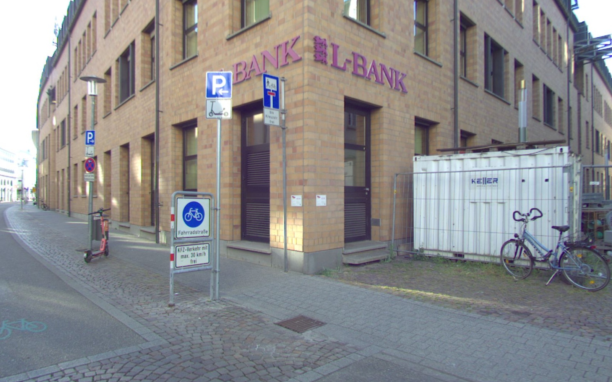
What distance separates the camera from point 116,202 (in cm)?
1608

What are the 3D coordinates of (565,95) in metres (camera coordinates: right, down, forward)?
(16.64, -6.00, 25.47)

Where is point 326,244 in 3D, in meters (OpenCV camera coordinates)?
(0.40, 1.03, 7.54)

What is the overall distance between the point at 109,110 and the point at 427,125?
15.0m

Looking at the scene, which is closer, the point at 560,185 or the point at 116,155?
the point at 560,185

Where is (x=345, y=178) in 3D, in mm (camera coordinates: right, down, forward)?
(832, -256, 8085)

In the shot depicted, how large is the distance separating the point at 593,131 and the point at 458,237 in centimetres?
3229

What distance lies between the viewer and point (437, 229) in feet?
29.2

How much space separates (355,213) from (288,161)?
7.54 ft

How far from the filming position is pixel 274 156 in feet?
25.9

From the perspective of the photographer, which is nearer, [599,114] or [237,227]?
[237,227]

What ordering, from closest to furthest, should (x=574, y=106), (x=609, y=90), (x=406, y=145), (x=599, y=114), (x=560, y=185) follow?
(x=560, y=185), (x=406, y=145), (x=574, y=106), (x=599, y=114), (x=609, y=90)

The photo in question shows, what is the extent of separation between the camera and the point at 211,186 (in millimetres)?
9583

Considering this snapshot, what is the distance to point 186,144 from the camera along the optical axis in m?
11.4

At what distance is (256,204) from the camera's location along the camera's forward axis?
896 cm

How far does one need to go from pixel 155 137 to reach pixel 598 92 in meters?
42.3

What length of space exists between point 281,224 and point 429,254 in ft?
11.8

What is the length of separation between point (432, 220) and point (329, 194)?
2.77 meters

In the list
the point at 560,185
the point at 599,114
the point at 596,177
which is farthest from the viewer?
the point at 599,114

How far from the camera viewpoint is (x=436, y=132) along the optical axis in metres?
11.4

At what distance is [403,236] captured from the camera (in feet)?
31.5

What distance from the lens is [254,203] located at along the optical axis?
29.6 ft

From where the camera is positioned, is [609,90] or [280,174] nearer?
[280,174]
